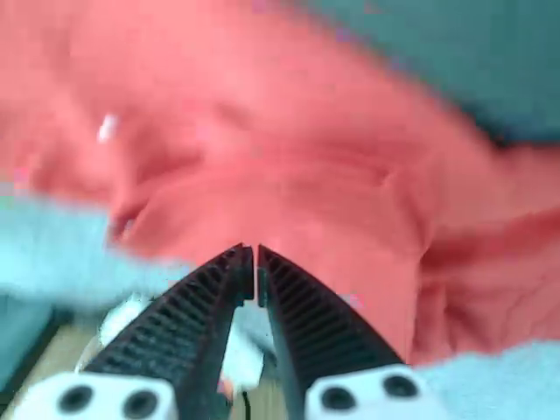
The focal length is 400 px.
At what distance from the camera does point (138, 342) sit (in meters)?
0.09

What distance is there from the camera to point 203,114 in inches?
5.26

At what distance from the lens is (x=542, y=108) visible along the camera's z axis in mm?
106

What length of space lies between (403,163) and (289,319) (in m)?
0.06

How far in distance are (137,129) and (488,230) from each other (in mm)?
129

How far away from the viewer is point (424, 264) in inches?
6.21

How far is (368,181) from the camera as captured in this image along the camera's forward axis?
13.6cm

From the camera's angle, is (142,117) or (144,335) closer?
(144,335)

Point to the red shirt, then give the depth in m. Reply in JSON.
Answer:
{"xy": [306, 149], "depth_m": 0.133}

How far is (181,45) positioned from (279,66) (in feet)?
0.10

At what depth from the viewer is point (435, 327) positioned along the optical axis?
0.565 ft

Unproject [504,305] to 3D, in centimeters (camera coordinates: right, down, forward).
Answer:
(9.5, 4.2, 16.6)

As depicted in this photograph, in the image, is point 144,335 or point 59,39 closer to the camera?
point 144,335

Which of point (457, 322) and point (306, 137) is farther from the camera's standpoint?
point (457, 322)

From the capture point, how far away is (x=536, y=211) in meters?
0.13

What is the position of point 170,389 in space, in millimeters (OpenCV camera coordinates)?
(-20, 34, 74)

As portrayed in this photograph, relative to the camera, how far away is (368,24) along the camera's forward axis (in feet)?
0.33

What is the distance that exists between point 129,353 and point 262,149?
7.8cm
